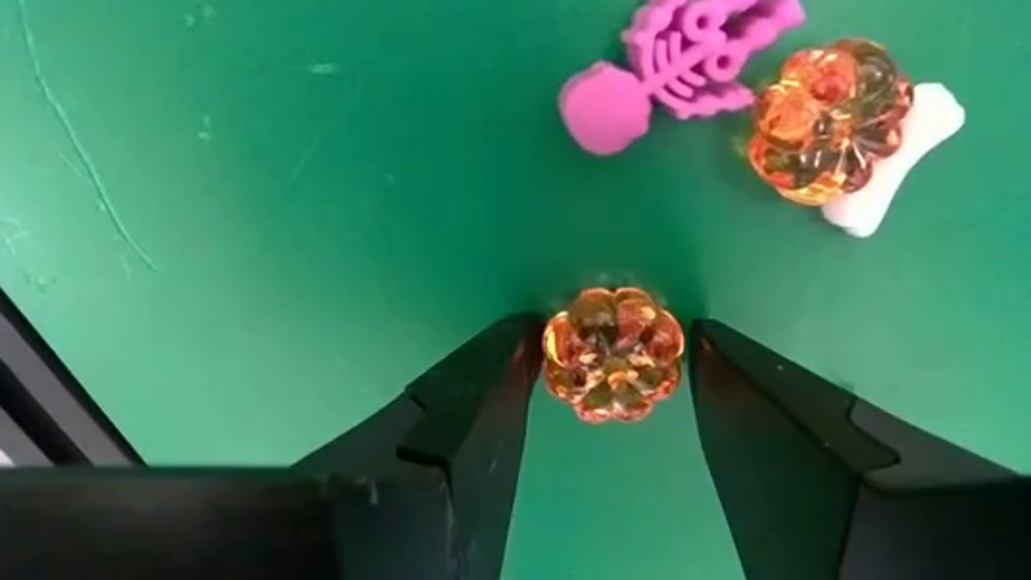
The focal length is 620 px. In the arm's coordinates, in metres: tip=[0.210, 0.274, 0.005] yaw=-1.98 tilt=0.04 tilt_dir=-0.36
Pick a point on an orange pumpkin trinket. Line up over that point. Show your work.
Orange pumpkin trinket: pixel (609, 356)
Spot straight below the gripper: (616, 340)
Gap right in the image ≈ -0.003 m
Gap up in the image ≈ 0.005 m, after correcting for the viewing angle (in raw pixels, the point is below the landing spot)
Image right, in the arm's axes = (cos(yaw), sin(yaw)) = (cos(-1.98), sin(-1.98)) = (-0.398, -0.917)
Image up, in the arm's axes = (-sin(yaw), cos(yaw)) = (0.917, -0.398)
Move = gap right · image right + gap up · image up = -0.003 · (-0.398, -0.917) + 0.005 · (0.917, -0.398) = (0.006, 0.001) m
New position = tip + move = (0.210, 0.274) + (0.006, 0.001) = (0.216, 0.275) m
Length of the move = √(0.006² + 0.001²) = 0.006 m
Already lined up (within 0.02 m)? 0.006 < 0.02, so yes
